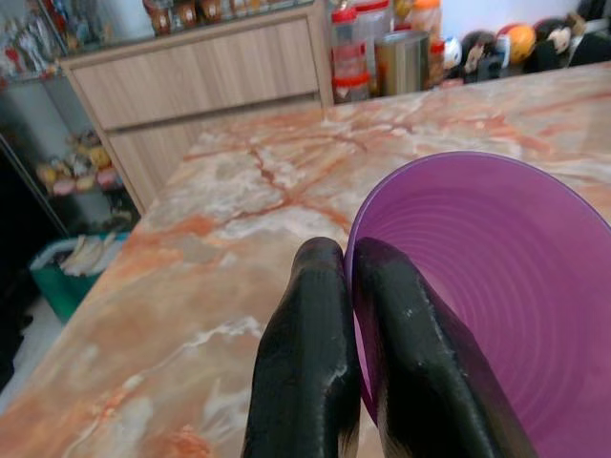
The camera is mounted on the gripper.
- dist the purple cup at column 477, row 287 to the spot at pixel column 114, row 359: 28.3cm
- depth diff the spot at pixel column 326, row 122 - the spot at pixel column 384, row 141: 11.0cm
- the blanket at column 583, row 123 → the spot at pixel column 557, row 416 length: No blanket in this image
